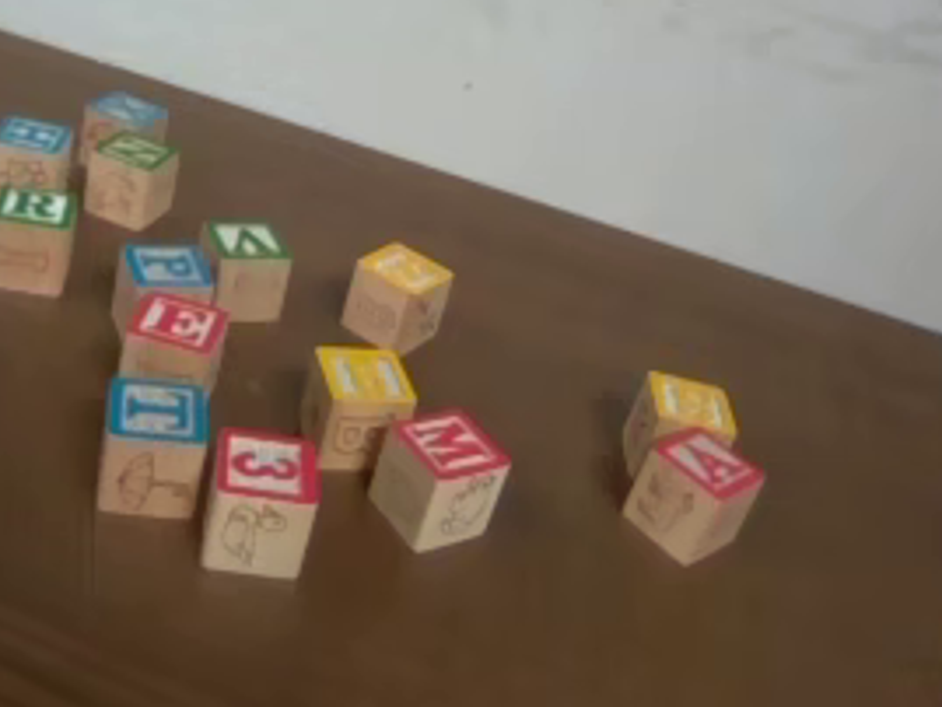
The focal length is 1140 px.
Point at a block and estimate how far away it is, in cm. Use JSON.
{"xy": [264, 477], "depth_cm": 33.2}
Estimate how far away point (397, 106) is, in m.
0.629
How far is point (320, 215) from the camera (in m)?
0.560
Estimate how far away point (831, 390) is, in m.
0.517
